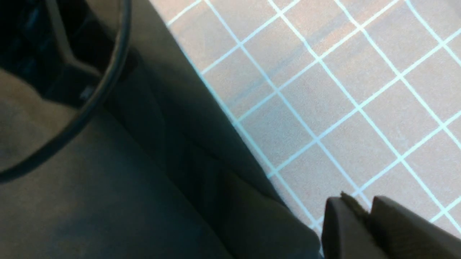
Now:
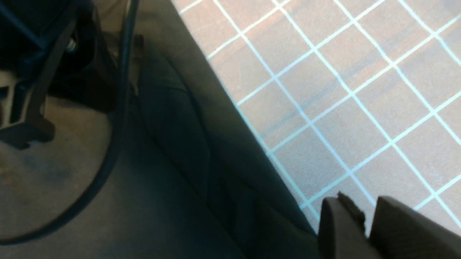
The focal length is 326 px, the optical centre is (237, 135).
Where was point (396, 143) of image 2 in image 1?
[363, 108]
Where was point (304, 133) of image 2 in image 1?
[271, 102]
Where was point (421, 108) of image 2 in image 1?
[387, 72]
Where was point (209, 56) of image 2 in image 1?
[169, 22]
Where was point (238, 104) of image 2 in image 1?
[202, 73]
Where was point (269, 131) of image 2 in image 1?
[236, 100]
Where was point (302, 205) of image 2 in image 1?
[270, 174]
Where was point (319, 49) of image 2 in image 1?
[285, 14]
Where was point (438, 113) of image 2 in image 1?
[405, 76]
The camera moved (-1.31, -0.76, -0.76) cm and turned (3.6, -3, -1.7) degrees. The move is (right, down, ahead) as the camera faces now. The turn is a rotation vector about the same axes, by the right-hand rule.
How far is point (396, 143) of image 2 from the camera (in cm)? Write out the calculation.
Same point in image 1: (363, 108)
Lens distortion: small
Corrected for the turn = (363, 108) rotated by (-3.6, 3, 1.7) degrees = (383, 132)
Parallax in x = 383 - 396 = -13 px
Pixels from centre = 383 - 237 = 146 px
Depth = (focal length * move right - pixels from centre * move ahead) / parallax = (326 * (-1.31) - 146 * (-0.76)) / (-13) = (-427.06 - (-110.96)) / (-13) = -316.1 / (-13) = 24.3 cm
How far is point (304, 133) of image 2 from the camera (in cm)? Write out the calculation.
Same point in image 1: (271, 102)
Lens distortion: small
Corrected for the turn = (271, 102) rotated by (-3.6, 3, 1.7) degrees = (289, 124)
Parallax in x = 289 - 304 = -15 px
Pixels from centre = 289 - 237 = 52 px
Depth = (focal length * move right - pixels from centre * move ahead) / parallax = (326 * (-1.31) - 52 * (-0.76)) / (-15) = (-427.06 - (-39.52)) / (-15) = -387.54 / (-15) = 25.8 cm
